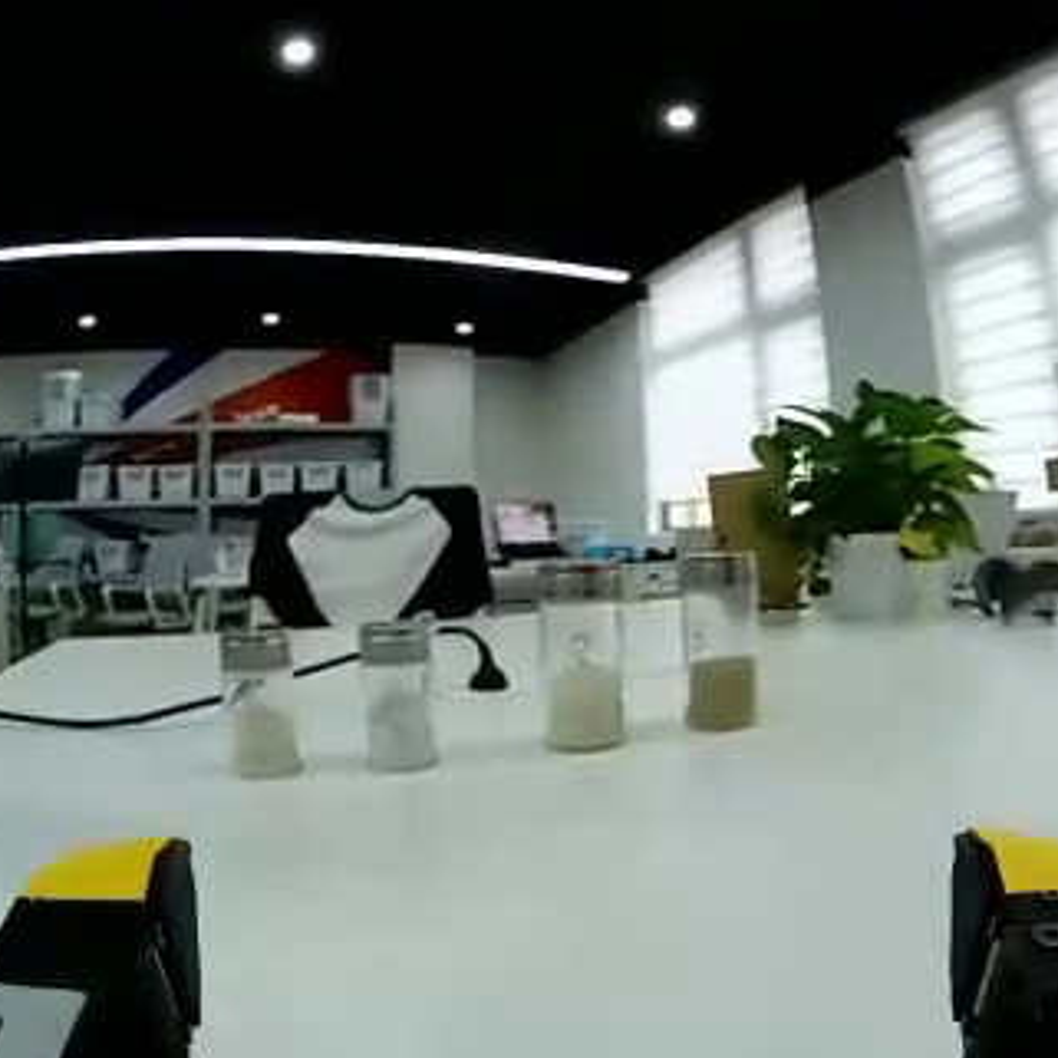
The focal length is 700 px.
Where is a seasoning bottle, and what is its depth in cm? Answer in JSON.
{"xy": [581, 594], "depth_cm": 42.2}
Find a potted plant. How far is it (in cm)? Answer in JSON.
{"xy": [868, 482], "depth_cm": 94.5}
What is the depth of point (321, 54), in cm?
225.4
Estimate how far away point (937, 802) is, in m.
0.29
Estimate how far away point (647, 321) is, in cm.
448.4
